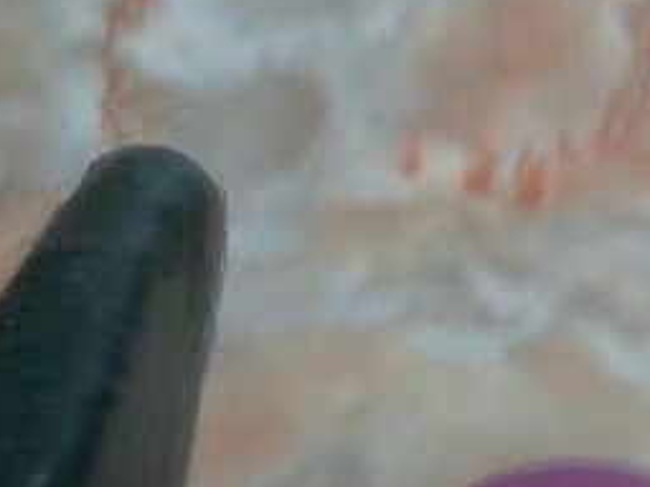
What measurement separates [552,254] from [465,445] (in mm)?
79

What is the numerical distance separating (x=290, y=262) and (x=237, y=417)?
0.186ft

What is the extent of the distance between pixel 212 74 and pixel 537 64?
128mm

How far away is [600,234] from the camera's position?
12.89 inches

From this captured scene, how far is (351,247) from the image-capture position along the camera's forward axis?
315mm

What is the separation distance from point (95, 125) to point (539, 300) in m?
0.159

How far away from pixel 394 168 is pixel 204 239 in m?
0.249

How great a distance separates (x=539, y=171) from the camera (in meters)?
0.348

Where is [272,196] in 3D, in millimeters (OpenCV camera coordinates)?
(-16, -16, 329)

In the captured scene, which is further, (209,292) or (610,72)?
(610,72)

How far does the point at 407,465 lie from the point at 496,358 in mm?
44

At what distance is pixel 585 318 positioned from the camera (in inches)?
11.85

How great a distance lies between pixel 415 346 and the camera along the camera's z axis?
289 mm

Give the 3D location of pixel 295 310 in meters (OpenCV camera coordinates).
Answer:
(-0.008, 0.019, 0.296)

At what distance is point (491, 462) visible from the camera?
264 millimetres

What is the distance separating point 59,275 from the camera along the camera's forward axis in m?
0.078

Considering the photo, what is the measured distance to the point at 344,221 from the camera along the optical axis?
0.322 meters

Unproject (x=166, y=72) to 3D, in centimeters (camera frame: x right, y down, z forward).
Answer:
(-5.8, -6.3, 37.3)

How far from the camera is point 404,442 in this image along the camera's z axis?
0.267 m

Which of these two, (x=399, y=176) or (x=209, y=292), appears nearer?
(x=209, y=292)
